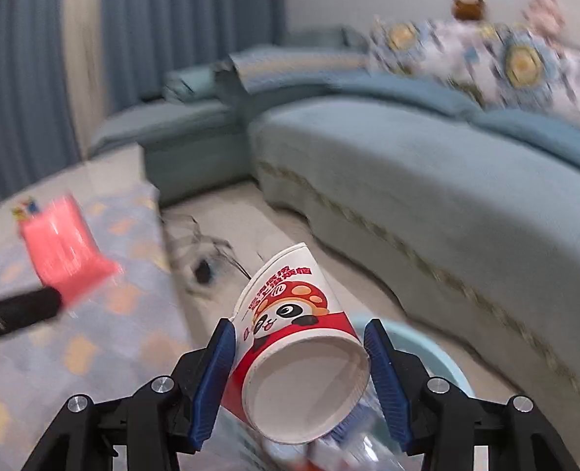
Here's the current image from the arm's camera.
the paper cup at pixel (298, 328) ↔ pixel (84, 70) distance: 238.4 cm
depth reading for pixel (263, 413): 9.2 cm
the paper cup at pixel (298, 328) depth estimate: 9.6 cm
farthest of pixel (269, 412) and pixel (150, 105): Pixel (150, 105)
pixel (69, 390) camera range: 20.9 cm
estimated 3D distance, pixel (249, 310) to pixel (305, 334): 3.7 cm
